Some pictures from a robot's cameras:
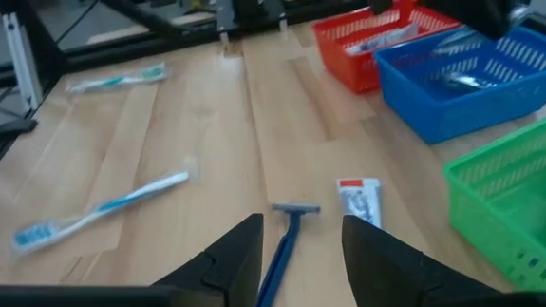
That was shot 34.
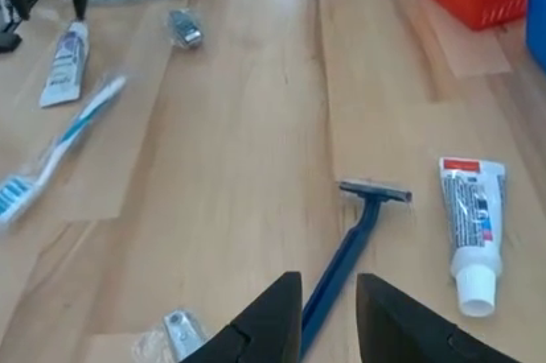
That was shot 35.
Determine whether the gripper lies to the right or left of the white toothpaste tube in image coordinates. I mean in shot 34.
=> left
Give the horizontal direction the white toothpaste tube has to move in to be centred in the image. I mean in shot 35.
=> left
